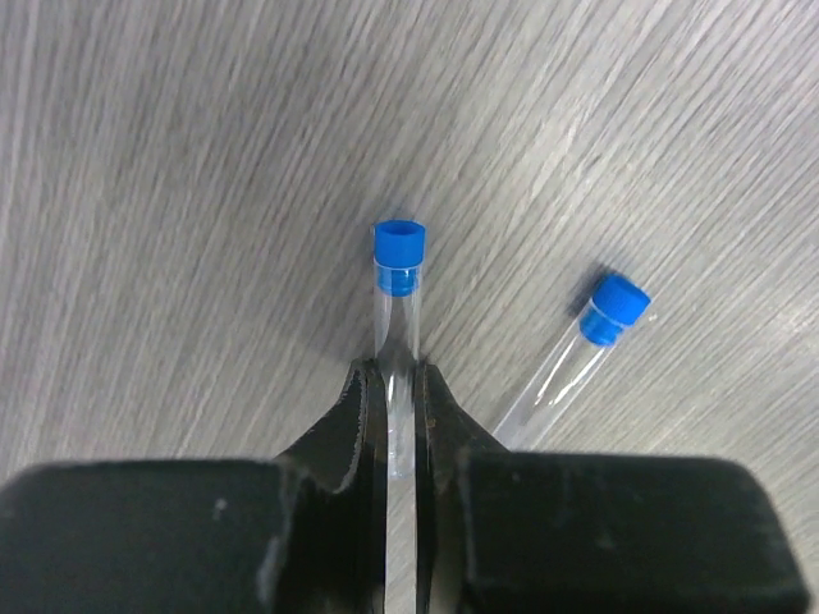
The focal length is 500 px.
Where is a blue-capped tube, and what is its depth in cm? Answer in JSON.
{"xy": [399, 237], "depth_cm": 12.2}
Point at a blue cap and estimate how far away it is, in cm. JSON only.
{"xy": [618, 301], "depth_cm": 12.9}
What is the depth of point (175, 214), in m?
0.131
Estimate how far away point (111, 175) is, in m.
0.127
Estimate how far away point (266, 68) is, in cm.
11.4
